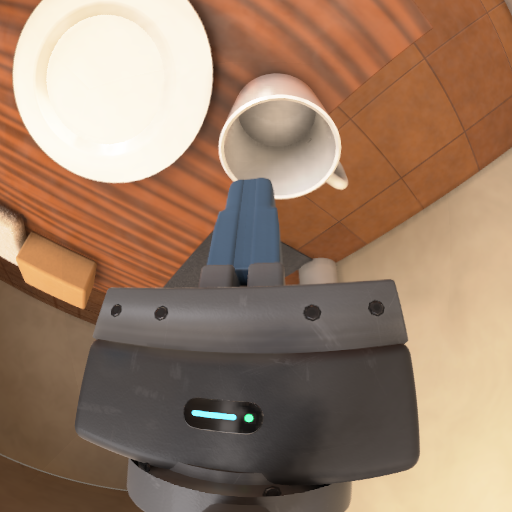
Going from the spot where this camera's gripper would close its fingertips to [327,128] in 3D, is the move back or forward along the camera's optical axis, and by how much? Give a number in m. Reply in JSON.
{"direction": "forward", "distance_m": 0.046}

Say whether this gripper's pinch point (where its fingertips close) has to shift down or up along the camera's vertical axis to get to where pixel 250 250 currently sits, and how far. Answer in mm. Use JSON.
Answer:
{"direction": "down", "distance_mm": 24}

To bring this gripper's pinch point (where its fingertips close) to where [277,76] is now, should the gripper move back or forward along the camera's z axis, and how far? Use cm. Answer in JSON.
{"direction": "forward", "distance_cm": 4.6}

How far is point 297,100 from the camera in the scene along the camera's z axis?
0.134m

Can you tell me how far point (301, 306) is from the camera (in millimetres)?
64

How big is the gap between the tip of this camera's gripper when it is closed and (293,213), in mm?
1267

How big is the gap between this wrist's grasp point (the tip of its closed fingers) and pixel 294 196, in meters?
0.081

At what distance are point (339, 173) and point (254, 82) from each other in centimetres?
11.4

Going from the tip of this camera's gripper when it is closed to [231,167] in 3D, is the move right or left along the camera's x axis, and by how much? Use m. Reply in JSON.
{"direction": "left", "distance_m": 0.019}

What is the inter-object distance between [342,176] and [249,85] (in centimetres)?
11.8

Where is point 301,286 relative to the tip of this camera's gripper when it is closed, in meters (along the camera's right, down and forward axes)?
(0.013, 0.034, -0.061)

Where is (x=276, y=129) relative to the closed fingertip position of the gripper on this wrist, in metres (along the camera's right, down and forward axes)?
(0.021, -0.105, 0.105)

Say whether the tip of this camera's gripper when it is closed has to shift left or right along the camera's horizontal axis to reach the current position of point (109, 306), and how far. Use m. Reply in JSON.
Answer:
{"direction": "left", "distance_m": 0.049}

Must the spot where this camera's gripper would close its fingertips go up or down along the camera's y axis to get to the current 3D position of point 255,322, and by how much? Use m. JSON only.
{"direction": "down", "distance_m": 0.043}

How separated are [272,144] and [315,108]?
0.116 m

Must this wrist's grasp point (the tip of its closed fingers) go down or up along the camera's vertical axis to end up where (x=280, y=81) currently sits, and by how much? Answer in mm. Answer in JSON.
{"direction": "up", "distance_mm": 111}

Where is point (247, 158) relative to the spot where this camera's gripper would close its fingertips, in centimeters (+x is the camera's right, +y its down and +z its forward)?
(-0.8, -6.4, 8.8)

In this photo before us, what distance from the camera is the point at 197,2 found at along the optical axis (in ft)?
0.424

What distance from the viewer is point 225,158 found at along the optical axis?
17.5 centimetres

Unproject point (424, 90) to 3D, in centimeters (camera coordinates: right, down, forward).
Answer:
(71.2, -69.9, 70.7)
